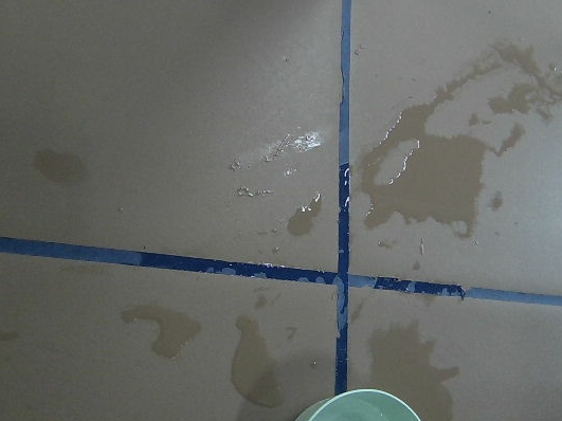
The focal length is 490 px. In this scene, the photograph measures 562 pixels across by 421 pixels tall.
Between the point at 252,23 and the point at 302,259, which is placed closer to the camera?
the point at 302,259

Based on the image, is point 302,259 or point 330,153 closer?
point 302,259

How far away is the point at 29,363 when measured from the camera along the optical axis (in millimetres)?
312

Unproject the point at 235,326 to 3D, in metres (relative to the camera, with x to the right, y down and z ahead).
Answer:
(-0.033, 0.085, 0.365)

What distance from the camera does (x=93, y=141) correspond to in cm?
35.5

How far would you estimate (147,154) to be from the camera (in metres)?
0.37

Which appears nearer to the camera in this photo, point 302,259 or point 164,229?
point 164,229

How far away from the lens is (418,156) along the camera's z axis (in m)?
0.46

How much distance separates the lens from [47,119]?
1.138 ft

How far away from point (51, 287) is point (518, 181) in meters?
0.44

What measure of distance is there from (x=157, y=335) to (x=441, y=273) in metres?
0.26

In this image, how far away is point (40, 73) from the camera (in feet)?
1.15

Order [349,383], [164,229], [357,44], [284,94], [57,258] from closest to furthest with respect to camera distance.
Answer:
[57,258] → [164,229] → [349,383] → [284,94] → [357,44]

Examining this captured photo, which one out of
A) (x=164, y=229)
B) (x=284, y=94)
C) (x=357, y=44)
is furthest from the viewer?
(x=357, y=44)

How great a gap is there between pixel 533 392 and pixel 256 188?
326 millimetres

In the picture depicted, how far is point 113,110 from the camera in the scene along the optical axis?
14.38 inches

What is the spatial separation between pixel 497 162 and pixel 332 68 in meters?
0.20

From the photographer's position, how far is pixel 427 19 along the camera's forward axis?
1.660 feet

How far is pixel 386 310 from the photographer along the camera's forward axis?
415 millimetres

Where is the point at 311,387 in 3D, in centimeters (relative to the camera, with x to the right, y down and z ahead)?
(2.4, 13.5, 37.7)

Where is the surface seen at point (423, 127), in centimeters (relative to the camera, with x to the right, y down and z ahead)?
(13.9, -8.1, 47.4)

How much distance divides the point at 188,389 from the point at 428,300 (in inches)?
8.58

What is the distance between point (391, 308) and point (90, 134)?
0.27 m
